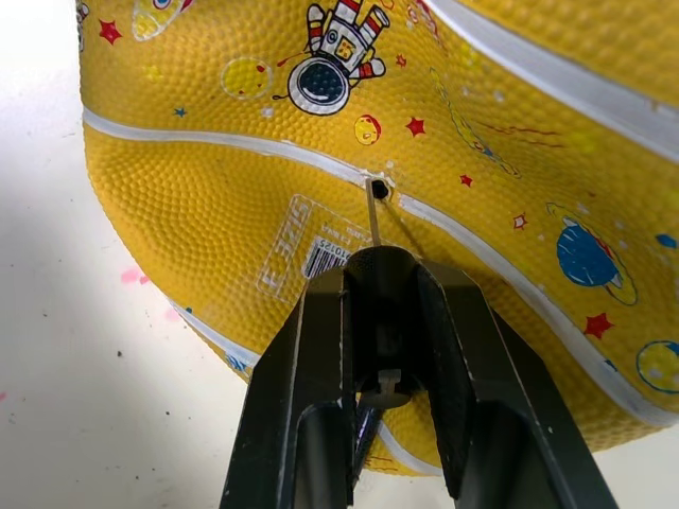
I'd like to know which is nearer the camera: the point at (499, 84) or the point at (275, 105).

The point at (499, 84), I think.

What's the z-distance of the dented ball at (446, 159) from the camera?

Roughly 4.2 in.

Check the photo: how much farther is the point at (129, 121) than the point at (448, 461)?

Roughly 1.7 in farther from the camera.

How far back from the lens is the point at (630, 371)?

The camera is 3.0 in from the point at (630, 371).

Estimate the distance from the camera to the point at (516, 52).

It's roughly 2.5 in from the lens.

What is the depth value of the point at (104, 87)?

Roughly 4.3 in.

